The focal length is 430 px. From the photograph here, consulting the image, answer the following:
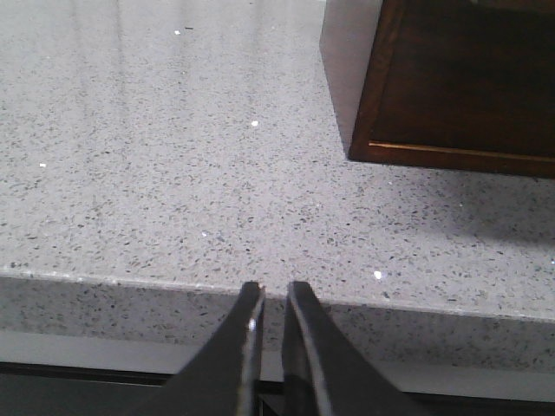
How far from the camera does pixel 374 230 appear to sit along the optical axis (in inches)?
8.69

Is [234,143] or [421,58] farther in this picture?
[234,143]

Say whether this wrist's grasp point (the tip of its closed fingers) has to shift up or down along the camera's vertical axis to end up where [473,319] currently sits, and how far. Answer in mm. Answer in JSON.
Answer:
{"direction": "down", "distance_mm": 21}

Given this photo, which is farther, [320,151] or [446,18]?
[320,151]

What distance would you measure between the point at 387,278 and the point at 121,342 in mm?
122

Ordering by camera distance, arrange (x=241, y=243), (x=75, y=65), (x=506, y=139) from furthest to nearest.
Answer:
(x=75, y=65)
(x=506, y=139)
(x=241, y=243)

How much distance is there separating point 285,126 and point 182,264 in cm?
15.2

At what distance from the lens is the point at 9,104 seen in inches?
11.71

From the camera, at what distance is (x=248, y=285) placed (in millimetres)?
107

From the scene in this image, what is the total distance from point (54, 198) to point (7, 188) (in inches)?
1.05

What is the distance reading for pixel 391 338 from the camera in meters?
0.188

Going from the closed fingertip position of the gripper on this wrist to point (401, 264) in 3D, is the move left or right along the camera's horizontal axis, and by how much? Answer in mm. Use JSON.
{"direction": "right", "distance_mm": 59}

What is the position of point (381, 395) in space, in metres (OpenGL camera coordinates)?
(0.016, -0.032, -0.066)

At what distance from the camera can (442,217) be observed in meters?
0.236

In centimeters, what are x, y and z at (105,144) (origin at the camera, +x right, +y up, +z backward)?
(-10.7, 2.9, -26.6)

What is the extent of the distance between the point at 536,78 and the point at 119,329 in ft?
0.833

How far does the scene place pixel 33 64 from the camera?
1.187 ft

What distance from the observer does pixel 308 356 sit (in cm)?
7.8

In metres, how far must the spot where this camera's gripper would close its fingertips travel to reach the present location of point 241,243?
0.089

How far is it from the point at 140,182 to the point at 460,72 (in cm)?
18.9

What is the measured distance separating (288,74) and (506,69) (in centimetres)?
20.4

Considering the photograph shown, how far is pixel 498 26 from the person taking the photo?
0.228m

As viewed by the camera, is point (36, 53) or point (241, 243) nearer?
point (241, 243)

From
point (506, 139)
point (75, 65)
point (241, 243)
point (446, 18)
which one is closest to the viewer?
point (241, 243)

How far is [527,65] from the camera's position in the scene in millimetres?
239

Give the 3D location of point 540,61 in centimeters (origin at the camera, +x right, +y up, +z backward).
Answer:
(14.4, 7.1, -23.7)

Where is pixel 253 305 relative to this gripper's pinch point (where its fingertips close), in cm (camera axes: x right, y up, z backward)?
(-0.5, 0.7, 2.0)
